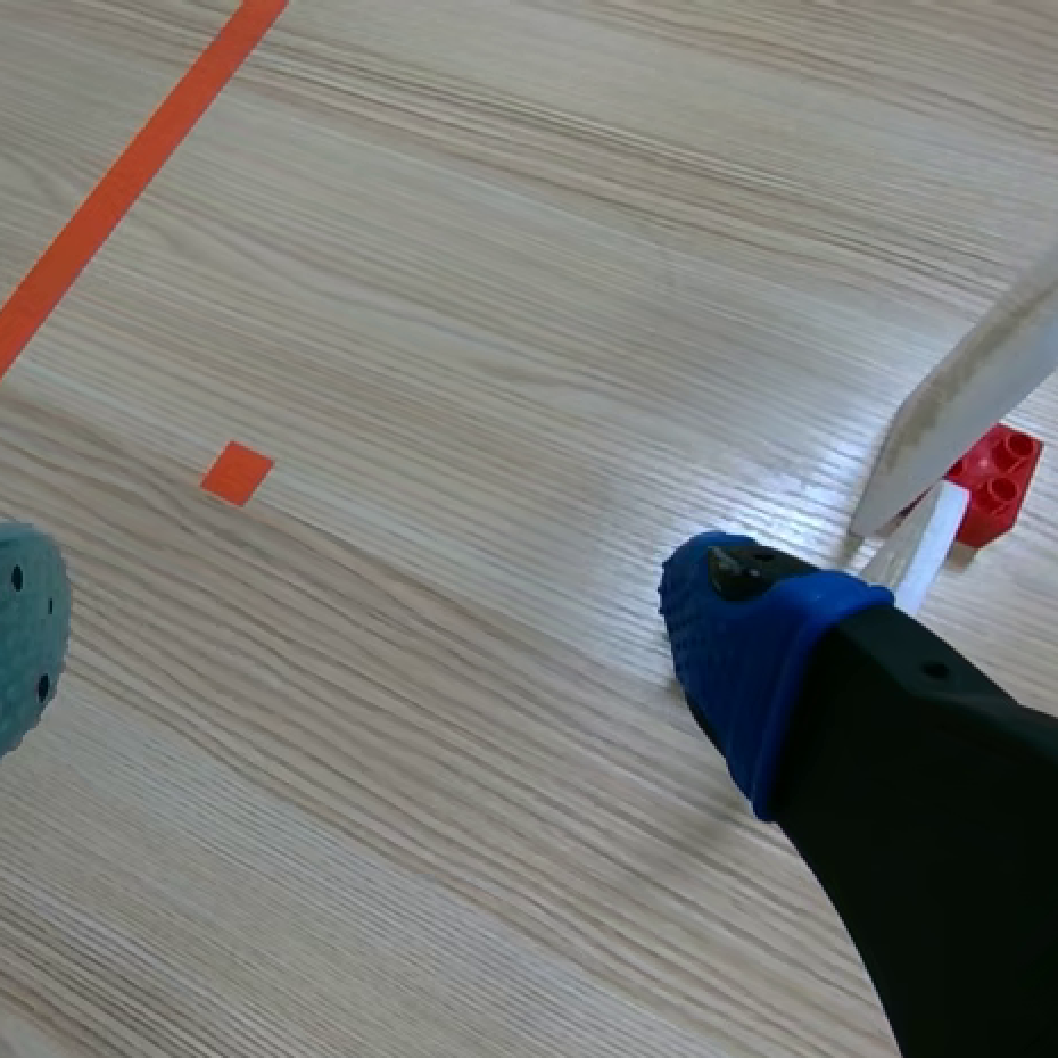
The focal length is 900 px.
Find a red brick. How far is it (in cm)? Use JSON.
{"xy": [993, 478], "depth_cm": 26.6}
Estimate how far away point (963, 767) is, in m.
0.074
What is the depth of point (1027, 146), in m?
0.336
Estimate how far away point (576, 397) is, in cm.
31.7
